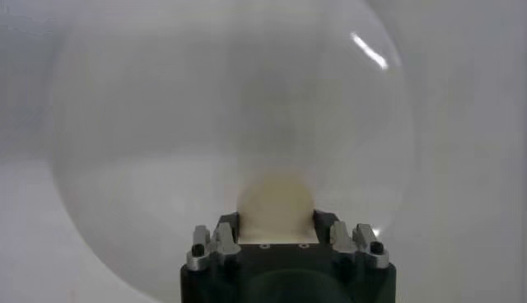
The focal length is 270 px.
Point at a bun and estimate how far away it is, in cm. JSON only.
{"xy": [276, 206], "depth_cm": 22.5}
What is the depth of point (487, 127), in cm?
31.3
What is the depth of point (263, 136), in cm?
25.0
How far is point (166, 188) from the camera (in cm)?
23.3
